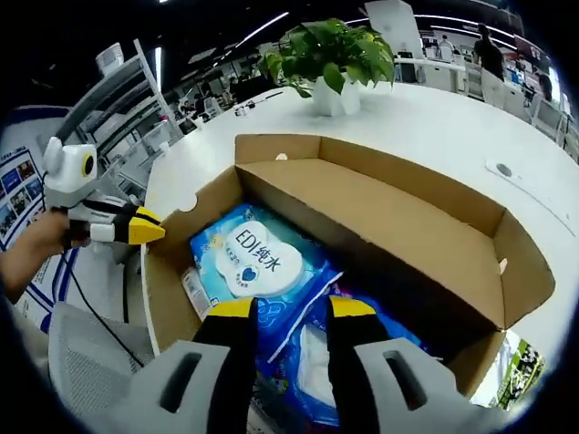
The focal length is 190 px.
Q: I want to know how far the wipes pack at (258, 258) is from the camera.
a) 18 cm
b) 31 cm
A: a)
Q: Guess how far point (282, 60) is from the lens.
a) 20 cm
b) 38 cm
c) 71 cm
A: b)
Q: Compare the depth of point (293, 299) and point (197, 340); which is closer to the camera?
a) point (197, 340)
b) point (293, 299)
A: a)
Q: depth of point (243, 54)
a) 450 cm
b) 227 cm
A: a)
